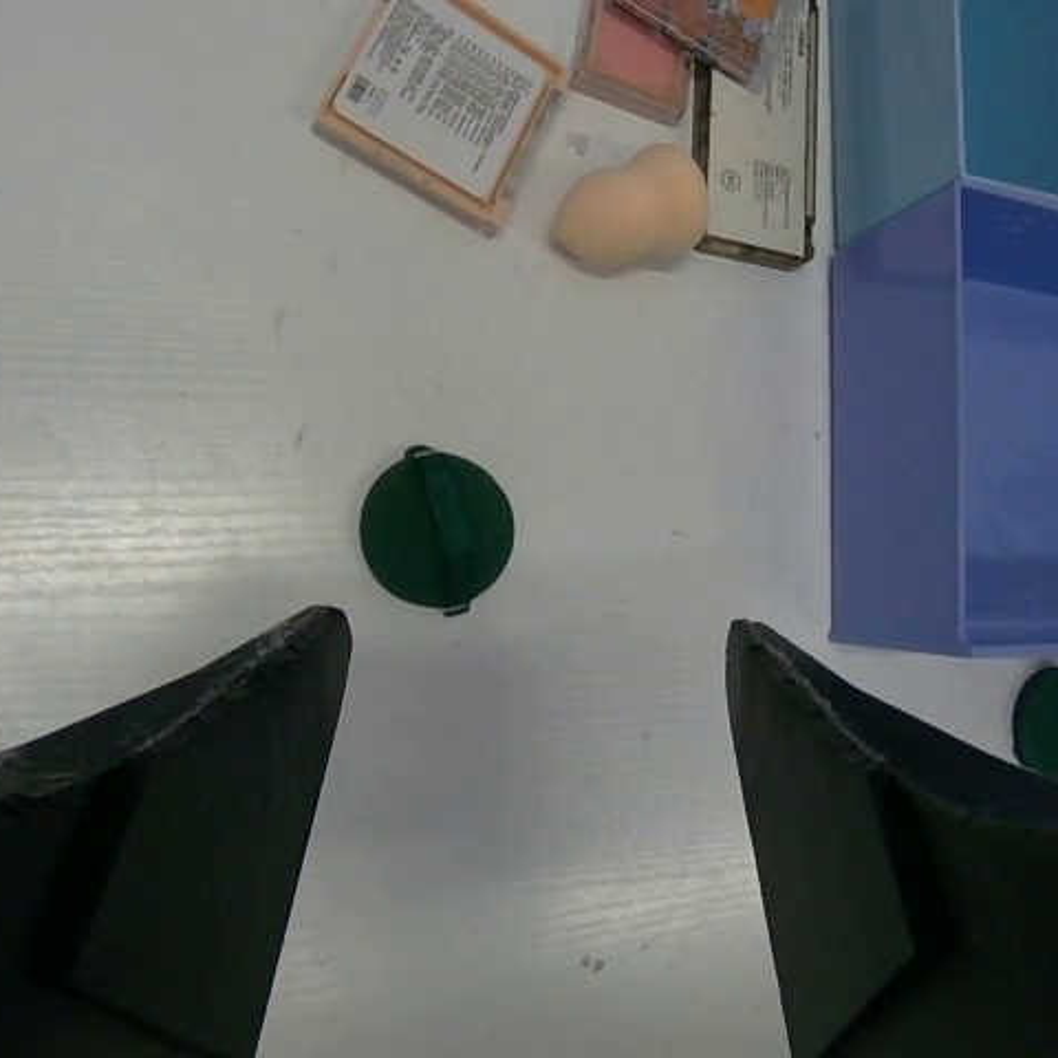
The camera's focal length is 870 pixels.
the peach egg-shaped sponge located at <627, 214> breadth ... 3.4 cm
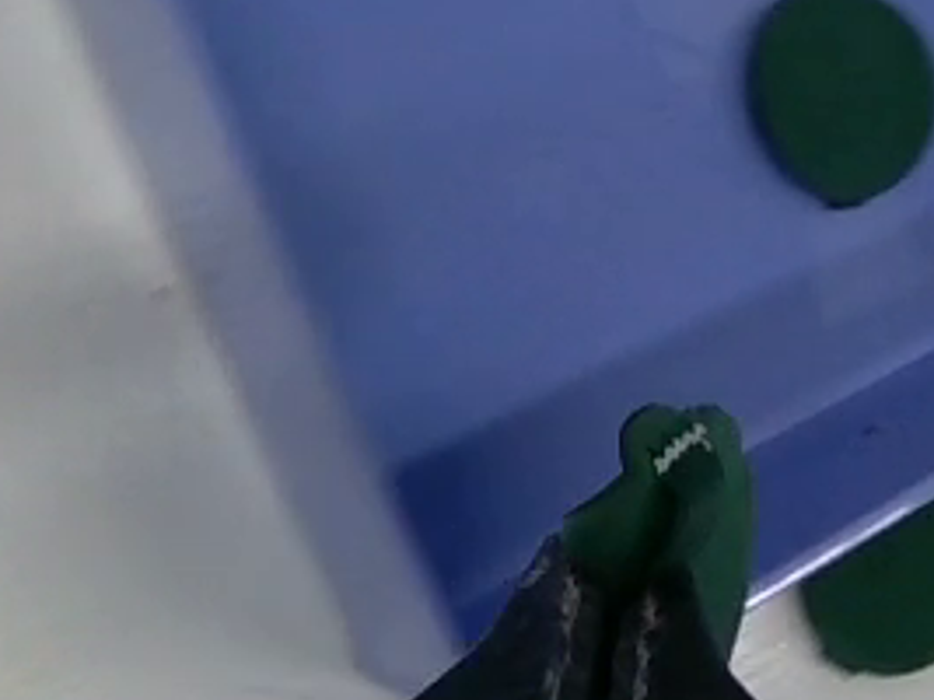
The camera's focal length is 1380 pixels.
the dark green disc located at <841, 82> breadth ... 5.1 cm
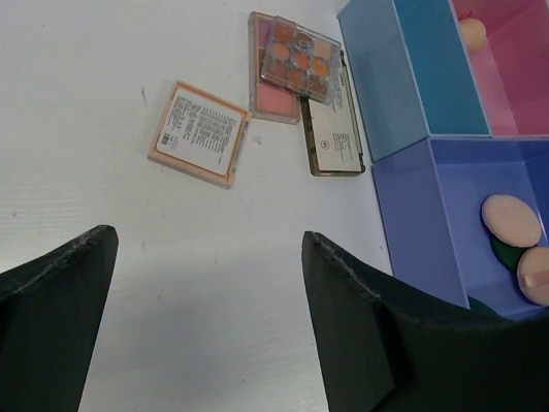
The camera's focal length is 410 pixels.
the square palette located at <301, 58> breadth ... 7.2 cm
